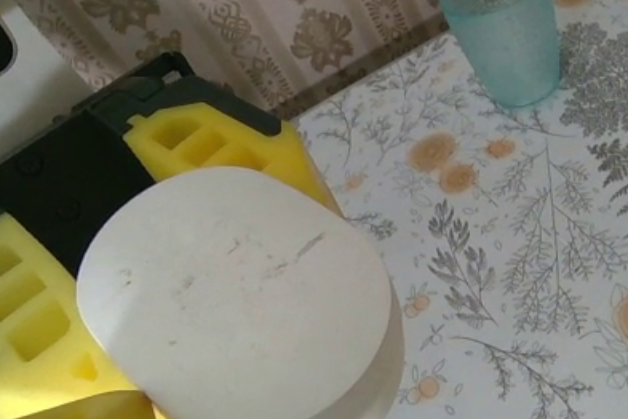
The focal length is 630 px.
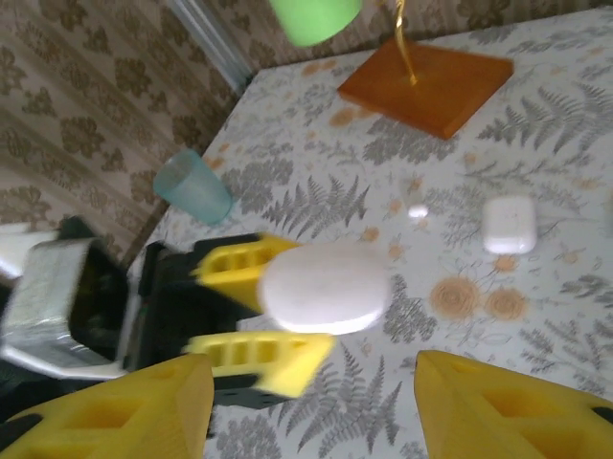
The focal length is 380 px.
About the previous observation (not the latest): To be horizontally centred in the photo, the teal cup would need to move left.
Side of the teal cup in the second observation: left.
